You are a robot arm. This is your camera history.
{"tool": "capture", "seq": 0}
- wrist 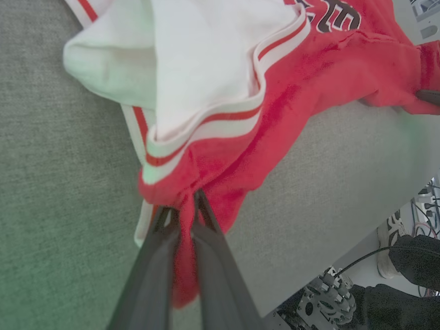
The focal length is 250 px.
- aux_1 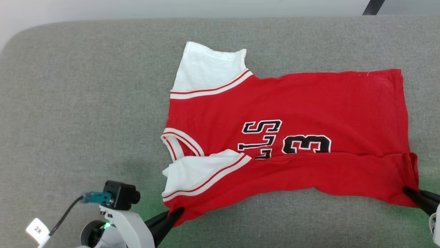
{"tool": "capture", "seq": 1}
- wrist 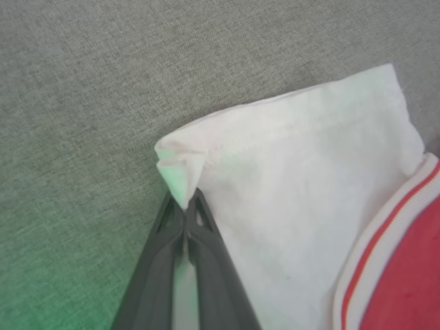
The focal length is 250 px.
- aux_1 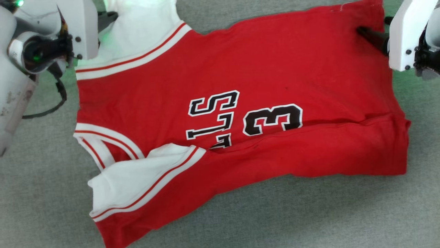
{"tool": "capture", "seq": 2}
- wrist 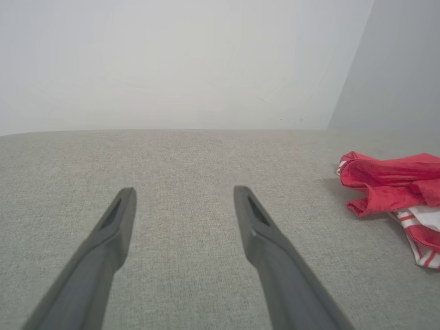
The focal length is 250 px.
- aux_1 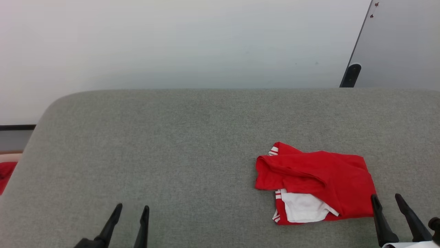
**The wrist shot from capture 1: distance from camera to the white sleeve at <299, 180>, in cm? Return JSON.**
{"result_cm": 11.7}

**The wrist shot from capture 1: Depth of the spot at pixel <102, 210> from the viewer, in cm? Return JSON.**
{"result_cm": 9.3}

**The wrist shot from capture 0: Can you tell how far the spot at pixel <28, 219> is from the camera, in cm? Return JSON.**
{"result_cm": 9.1}

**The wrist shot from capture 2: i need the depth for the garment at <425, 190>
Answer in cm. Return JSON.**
{"result_cm": 27.7}

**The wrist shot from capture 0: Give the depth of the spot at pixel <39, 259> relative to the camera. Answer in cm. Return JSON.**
{"result_cm": 9.4}

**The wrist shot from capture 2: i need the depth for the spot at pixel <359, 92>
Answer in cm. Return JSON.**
{"result_cm": 75.5}

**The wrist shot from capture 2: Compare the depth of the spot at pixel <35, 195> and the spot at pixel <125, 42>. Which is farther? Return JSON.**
{"result": "spot at pixel <125, 42>"}

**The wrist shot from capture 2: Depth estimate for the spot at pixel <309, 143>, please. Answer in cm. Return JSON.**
{"result_cm": 45.8}

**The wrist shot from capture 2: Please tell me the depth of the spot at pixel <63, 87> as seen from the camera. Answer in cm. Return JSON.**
{"result_cm": 54.9}

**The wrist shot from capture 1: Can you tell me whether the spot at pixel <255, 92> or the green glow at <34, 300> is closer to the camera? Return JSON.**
{"result": "green glow at <34, 300>"}

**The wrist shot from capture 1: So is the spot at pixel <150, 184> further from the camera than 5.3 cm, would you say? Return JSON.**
{"result": true}

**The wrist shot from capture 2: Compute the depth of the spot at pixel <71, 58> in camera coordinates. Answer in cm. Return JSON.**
{"result_cm": 52.0}

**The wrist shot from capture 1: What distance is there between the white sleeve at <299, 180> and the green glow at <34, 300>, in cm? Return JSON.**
{"result_cm": 11.9}

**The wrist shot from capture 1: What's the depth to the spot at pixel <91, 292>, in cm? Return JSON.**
{"result_cm": 8.9}

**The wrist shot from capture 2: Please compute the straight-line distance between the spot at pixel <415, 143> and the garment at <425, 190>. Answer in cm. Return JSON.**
{"result_cm": 32.8}

